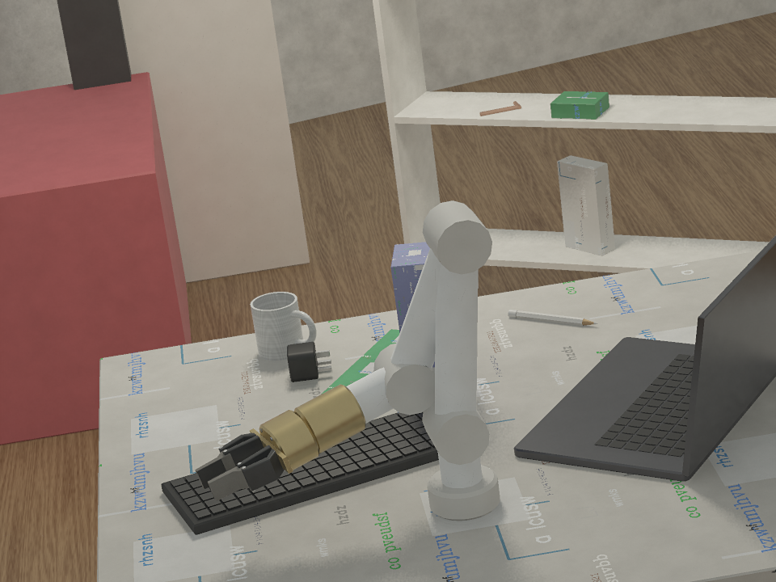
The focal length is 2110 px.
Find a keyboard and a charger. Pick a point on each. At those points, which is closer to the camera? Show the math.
Keyboard: pixel (313, 479), depth ≈ 253.0 cm
Charger: pixel (305, 361), depth ≈ 281.9 cm
Compare the depths: 253.0 < 281.9
Closer: keyboard
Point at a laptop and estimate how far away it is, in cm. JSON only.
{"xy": [655, 385], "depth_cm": 265.9}
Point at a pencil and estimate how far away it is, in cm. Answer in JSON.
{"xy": [549, 318], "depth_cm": 291.0}
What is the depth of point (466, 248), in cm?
230.9
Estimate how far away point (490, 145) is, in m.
5.568
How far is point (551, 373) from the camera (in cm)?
276.0
